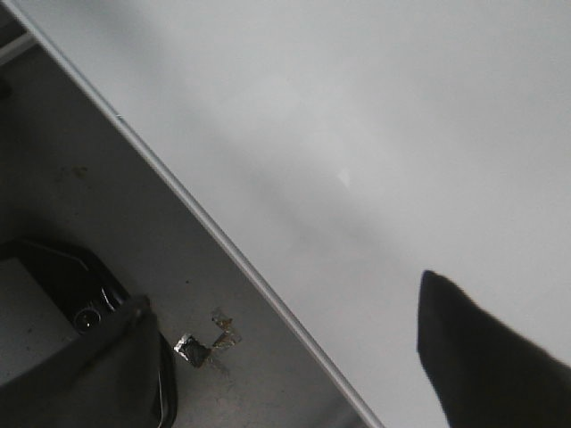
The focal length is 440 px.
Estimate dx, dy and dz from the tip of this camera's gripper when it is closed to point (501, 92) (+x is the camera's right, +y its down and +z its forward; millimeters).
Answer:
(119, -94, 131)

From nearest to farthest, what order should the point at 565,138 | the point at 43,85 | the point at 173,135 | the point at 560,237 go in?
the point at 565,138 → the point at 560,237 → the point at 173,135 → the point at 43,85

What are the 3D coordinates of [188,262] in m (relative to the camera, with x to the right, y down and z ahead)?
(-0.233, 0.146, 1.090)

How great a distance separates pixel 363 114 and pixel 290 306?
215mm

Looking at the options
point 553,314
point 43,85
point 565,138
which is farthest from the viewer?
point 43,85

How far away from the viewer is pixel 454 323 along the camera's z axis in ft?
0.310

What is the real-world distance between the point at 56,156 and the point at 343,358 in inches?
38.17

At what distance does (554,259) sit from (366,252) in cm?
12.8

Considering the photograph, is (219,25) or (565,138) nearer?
(565,138)

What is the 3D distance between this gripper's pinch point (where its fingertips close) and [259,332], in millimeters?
1000

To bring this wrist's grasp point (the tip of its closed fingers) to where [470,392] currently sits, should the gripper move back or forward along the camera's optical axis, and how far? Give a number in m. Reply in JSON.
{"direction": "back", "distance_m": 0.027}

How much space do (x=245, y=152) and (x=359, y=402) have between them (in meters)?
0.264

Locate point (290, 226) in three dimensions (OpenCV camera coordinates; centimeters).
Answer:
(0.7, 2.0, 38.6)

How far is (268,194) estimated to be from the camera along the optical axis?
1.266 ft

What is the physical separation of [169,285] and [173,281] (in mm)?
15

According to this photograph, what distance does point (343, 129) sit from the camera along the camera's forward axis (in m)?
0.315

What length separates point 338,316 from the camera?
399 mm

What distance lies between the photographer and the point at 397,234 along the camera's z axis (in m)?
0.325

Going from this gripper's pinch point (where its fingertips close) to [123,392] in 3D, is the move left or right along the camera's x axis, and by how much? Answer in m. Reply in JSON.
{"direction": "left", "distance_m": 0.036}

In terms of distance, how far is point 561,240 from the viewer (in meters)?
0.260

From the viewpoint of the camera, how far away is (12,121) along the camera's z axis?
1.118 m

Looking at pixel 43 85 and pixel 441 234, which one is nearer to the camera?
pixel 441 234

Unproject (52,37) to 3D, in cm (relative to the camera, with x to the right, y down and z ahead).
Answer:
(-24.3, -17.6, 46.8)

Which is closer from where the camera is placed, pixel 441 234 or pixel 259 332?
pixel 441 234

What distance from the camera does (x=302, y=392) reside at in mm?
1057

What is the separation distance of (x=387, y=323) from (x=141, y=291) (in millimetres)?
821

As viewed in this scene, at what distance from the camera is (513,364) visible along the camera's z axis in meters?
0.076
